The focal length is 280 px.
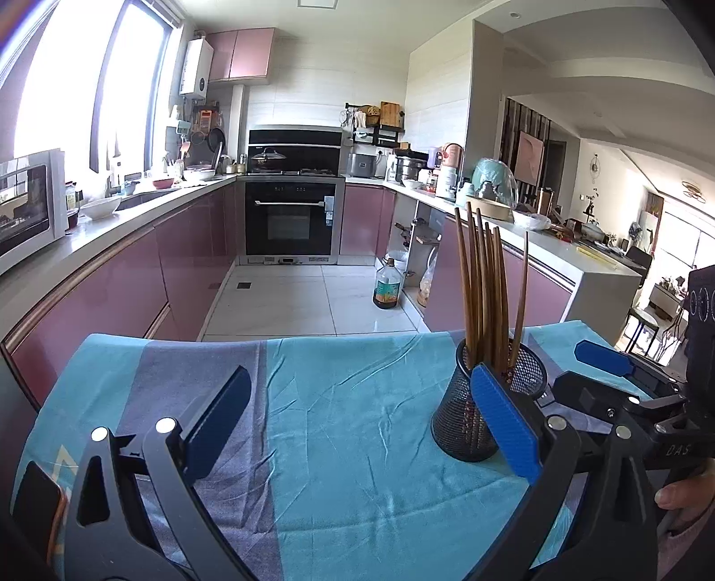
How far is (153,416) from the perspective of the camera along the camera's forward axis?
182mm

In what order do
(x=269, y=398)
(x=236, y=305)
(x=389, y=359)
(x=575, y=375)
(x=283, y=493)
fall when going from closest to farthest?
1. (x=575, y=375)
2. (x=283, y=493)
3. (x=269, y=398)
4. (x=389, y=359)
5. (x=236, y=305)

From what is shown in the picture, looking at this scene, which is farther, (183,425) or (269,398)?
(269,398)

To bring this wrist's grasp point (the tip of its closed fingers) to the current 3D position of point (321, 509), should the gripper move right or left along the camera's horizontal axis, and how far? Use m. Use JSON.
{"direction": "left", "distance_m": 0.027}

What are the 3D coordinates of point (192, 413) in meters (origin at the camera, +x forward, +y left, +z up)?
(0.070, 0.054, -0.040)

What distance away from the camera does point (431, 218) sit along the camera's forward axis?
1.51m

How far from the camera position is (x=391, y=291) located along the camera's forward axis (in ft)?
5.76

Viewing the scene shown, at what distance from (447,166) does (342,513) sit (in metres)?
1.77

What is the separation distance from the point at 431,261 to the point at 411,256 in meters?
0.13

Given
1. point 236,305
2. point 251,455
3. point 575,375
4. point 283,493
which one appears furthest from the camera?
point 236,305

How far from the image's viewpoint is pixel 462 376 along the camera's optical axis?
0.672 ft

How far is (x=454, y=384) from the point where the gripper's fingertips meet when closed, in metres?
0.13

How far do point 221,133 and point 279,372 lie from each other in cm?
255.4

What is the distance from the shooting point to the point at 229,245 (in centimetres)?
189.0

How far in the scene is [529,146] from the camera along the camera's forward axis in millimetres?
2481

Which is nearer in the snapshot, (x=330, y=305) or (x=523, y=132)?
(x=330, y=305)

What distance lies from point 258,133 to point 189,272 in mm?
1663

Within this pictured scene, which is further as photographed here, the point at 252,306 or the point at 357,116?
the point at 357,116

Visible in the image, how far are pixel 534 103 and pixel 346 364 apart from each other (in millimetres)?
3795

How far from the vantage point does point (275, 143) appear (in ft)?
6.94

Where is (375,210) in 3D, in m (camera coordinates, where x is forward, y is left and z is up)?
(2.202, -0.133, 0.641)

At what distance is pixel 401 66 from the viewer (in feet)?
6.68

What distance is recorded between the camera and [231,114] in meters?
1.92

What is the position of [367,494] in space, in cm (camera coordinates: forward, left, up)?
(16.4, -0.6, -15.5)

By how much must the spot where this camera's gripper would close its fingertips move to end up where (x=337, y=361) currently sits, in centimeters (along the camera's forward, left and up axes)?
(16.3, 2.3, -4.5)

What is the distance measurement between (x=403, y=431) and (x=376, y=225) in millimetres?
2153

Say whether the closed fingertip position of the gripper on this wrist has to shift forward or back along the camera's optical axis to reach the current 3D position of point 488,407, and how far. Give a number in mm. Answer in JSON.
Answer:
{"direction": "back", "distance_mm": 37}
